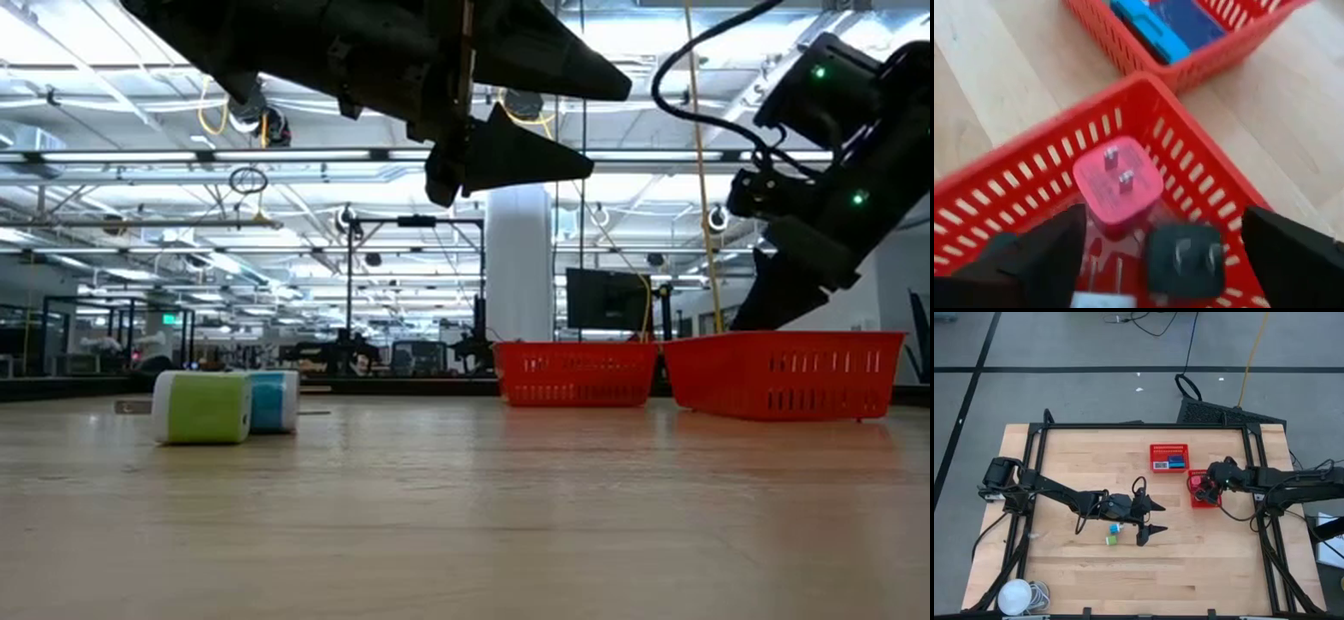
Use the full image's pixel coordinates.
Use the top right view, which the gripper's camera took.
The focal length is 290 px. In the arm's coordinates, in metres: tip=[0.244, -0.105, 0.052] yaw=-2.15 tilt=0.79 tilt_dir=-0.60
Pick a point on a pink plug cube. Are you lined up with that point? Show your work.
Pink plug cube: pixel (1117, 186)
Going straight down, the gripper lands at: (1158, 224)
Gap right in the image ≈ -0.018 m
Gap up in the image ≈ 0.016 m
Image right, in the arm's axes = (cos(yaw), sin(yaw)) = (cos(-2.15), sin(-2.15)) = (-0.547, -0.837)
Image up, in the arm's axes = (-sin(yaw), cos(yaw)) = (0.837, -0.547)
Move = gap right * image right + gap up * image up = -0.018 * (-0.547, -0.837) + 0.016 * (0.837, -0.547) = (0.023, 0.006) m
Goal = tip + move = (0.244, -0.105) + (0.023, 0.006) = (0.267, -0.099) m
Distance to move = sqrt(0.023^2 + 0.006^2) = 0.024 m
Lined up (within 0.02 m)? 0.024 >= 0.02, so no
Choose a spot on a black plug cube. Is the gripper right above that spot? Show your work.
Black plug cube: pixel (1185, 259)
Going straight down, the gripper lands at: (1158, 224)
Gap right in the image ≈ 0.011 m
Gap up in the image ≈ -0.015 m
Image right, in the arm's axes = (cos(yaw), sin(yaw)) = (cos(-2.15), sin(-2.15)) = (-0.547, -0.837)
Image up, in the arm's axes = (-sin(yaw), cos(yaw)) = (0.837, -0.547)
Move = gap right * image right + gap up * image up = 0.011 * (-0.547, -0.837) + (-0.015) * (0.837, -0.547) = (-0.019, -0.001) m
Goal = tip + move = (0.244, -0.105) + (-0.019, -0.001) = (0.225, -0.106) m
Distance to move = sqrt((-0.019)^2 + (-0.001)^2) = 0.019 m
Lined up (within 0.02 m)? 0.019 < 0.02, so yes
